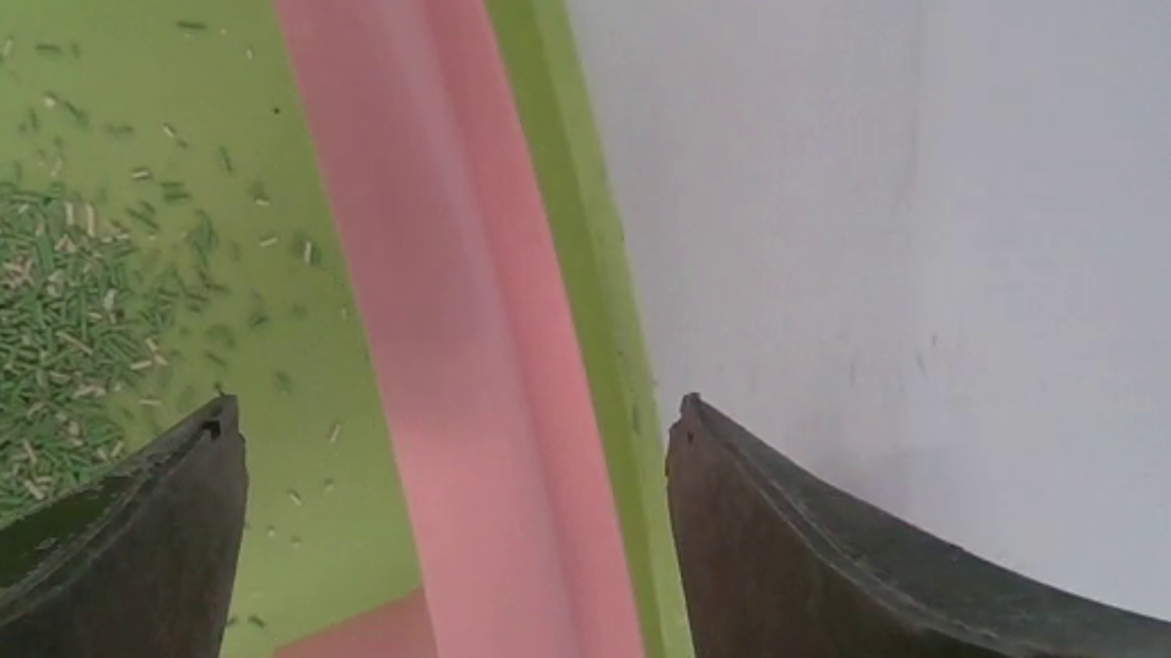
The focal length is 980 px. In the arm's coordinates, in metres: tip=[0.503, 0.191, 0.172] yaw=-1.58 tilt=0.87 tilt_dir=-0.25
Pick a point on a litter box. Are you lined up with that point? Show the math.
Litter box: at (17, 7)
Where the gripper would land if lowered straight down: (317, 331)
Offset right in the picture ≈ -0.085 m
Offset up in the picture ≈ 0.092 m
Picture right, in the arm's axes = (cos(yaw), sin(yaw)) = (cos(-1.58), sin(-1.58)) = (-0.009, -1.000)
Picture up, in the arm's axes = (-sin(yaw), cos(yaw)) = (1.000, -0.009)
Move = offset right · picture right + offset up · picture up = -0.085 · (-0.009, -1.000) + 0.092 · (1.000, -0.009) = (0.093, 0.084) m
Target = tip + move = (0.503, 0.191) + (0.093, 0.084) = (0.596, 0.275) m
Length of the move = √(0.093² + 0.084²) = 0.125 m
Lined up (within 0.02 m)? 0.125 ≥ 0.02, so no
